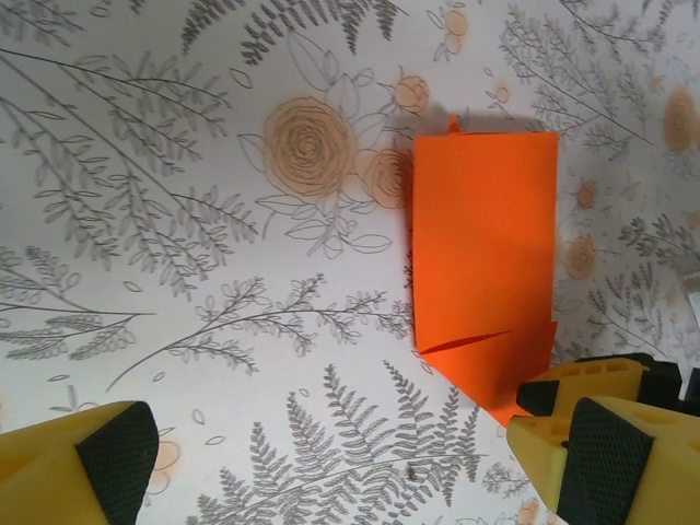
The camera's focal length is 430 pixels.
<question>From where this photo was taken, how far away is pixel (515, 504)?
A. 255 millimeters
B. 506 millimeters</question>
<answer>A. 255 millimeters</answer>
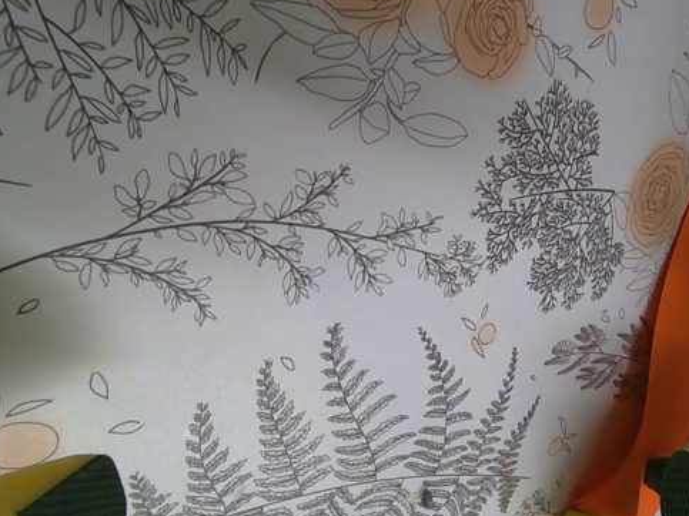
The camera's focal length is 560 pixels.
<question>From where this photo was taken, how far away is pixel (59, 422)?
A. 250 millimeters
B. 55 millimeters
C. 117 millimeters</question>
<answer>C. 117 millimeters</answer>
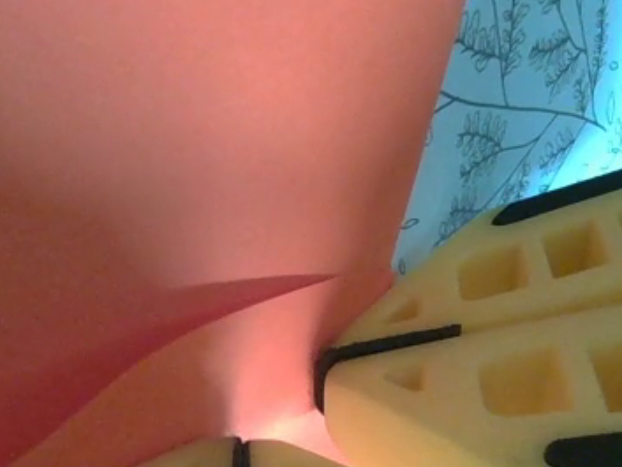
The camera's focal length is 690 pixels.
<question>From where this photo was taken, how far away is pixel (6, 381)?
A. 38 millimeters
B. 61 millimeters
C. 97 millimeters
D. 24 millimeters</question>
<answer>B. 61 millimeters</answer>
